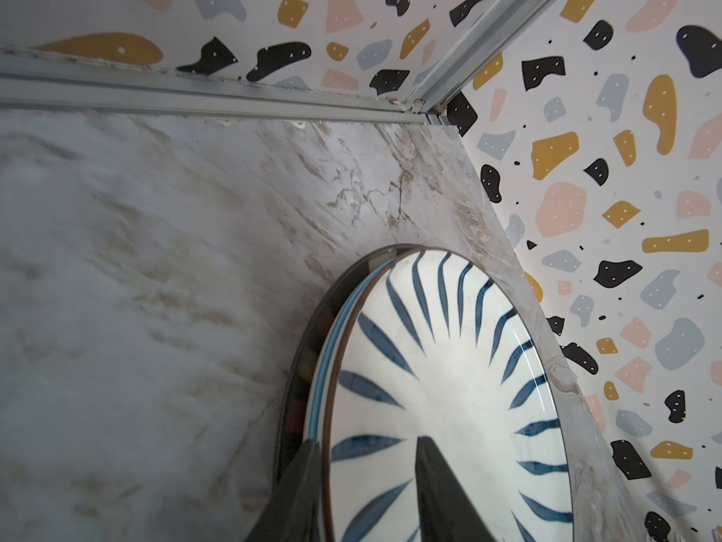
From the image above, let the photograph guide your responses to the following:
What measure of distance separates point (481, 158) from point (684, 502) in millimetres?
494

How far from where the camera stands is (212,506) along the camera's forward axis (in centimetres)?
10.9

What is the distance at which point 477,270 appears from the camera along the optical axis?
0.712 feet

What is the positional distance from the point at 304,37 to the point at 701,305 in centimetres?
46.2

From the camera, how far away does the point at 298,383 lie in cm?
11.8

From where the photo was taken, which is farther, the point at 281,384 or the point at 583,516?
the point at 583,516

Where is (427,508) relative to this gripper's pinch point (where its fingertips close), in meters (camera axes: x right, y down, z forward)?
(0.016, 0.003, -0.015)

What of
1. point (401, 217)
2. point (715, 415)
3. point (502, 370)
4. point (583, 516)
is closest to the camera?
point (502, 370)

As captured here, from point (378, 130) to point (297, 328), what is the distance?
188 mm

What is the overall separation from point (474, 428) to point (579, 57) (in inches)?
14.43

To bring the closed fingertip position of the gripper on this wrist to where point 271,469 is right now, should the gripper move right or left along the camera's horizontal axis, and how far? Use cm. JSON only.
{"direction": "left", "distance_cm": 3.9}

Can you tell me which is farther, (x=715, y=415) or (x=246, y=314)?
(x=715, y=415)

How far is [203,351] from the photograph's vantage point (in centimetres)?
12.5

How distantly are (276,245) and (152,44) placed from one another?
0.148 m

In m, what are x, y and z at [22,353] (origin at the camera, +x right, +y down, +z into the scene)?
(-0.104, 0.024, 0.095)

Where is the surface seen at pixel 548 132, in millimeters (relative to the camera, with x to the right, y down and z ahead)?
(220, -151, 357)

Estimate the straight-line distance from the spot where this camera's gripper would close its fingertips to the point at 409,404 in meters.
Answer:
0.078

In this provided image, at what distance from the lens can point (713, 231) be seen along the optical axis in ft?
0.966

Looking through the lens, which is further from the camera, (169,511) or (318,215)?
(318,215)

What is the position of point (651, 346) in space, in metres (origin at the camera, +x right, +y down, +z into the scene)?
(0.347, 0.084, 0.349)

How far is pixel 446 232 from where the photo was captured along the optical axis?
0.942 feet

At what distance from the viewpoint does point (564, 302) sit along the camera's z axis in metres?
0.396

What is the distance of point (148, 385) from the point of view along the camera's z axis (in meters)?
0.111

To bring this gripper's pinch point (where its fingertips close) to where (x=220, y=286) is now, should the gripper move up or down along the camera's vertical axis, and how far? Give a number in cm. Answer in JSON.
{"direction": "up", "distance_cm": 4.9}

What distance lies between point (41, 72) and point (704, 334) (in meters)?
0.585

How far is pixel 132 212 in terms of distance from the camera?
128mm

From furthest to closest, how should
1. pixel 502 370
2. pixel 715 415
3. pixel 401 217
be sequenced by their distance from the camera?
pixel 715 415 > pixel 401 217 > pixel 502 370
